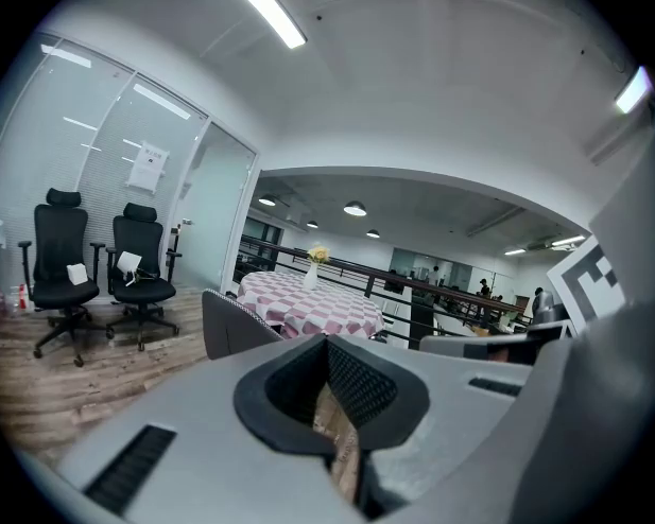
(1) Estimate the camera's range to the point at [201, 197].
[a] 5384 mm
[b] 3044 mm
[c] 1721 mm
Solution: c
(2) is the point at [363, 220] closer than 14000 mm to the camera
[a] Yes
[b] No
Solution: a
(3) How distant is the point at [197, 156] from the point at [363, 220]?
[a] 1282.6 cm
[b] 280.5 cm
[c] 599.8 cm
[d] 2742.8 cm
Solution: c
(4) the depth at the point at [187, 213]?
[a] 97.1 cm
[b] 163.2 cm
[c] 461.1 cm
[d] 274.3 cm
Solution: b
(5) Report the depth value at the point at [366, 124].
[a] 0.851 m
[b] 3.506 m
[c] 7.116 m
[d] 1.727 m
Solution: d
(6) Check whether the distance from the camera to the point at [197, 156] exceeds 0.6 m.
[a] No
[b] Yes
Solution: b
